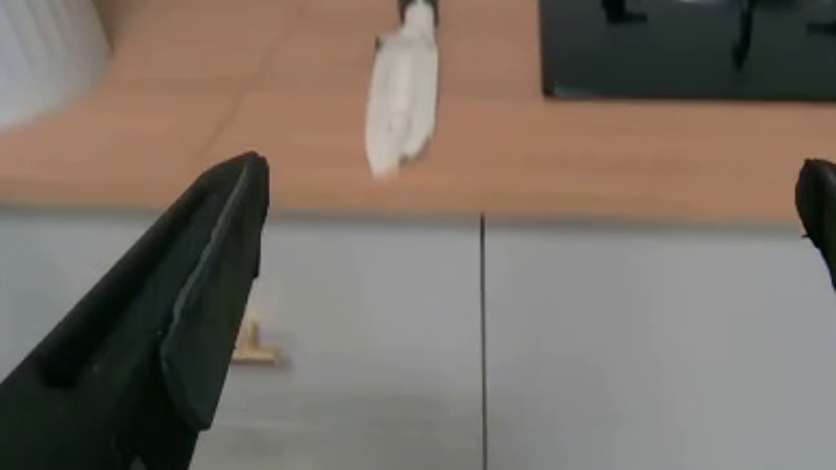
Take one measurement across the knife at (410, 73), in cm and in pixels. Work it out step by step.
Real span ≈ 4.3 cm
Edge pixels: (372, 71), (439, 76)
Span in the image = √((439 - 372)² + (76 - 71)²) = 67 px
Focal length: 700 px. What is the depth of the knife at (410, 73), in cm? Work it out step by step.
Distance = focal length · real span / span in the image = 700 · 4.3 / 67 = 44.9 cm
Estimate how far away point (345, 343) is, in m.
0.50
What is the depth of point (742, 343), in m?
0.49
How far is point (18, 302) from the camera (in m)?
0.48
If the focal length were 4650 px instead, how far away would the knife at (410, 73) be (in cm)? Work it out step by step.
Distance = focal length · real span / span in the image = 4650 · 4.3 / 67 = 298.4 cm
